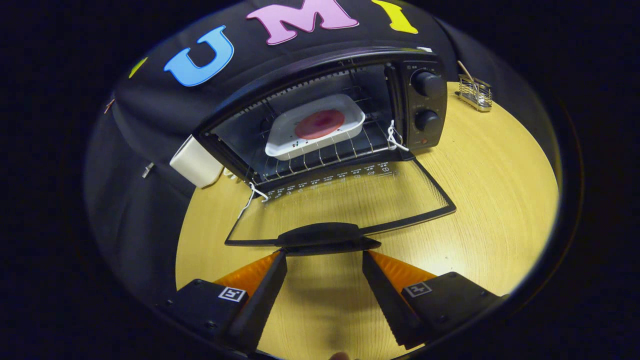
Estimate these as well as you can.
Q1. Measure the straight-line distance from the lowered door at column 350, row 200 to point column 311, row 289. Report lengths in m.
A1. 0.160 metres.

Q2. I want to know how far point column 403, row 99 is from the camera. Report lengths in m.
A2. 0.146 metres.

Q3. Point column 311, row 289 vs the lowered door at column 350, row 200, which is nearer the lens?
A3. Point column 311, row 289.

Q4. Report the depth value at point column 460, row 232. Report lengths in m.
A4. 0.153 metres.

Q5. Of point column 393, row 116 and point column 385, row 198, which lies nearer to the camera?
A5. Point column 393, row 116.

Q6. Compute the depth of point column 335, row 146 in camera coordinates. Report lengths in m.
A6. 0.251 metres.

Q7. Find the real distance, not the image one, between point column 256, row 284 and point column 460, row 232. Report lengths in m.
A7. 0.237 metres.

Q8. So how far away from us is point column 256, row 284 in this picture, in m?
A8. 0.084 metres.

